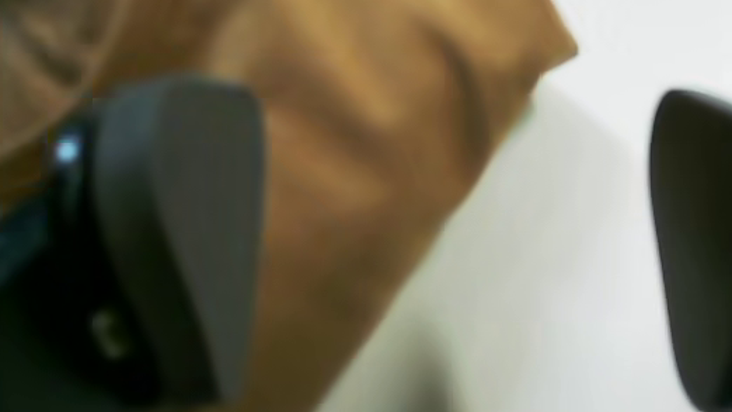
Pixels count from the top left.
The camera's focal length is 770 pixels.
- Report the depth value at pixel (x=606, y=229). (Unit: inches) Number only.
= 8
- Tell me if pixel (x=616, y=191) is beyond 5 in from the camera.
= Yes.
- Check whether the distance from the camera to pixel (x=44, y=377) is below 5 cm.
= No.
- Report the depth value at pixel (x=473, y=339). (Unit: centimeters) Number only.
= 19
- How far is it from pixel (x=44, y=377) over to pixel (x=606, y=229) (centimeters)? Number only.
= 15
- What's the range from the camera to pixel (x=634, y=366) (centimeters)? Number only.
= 18
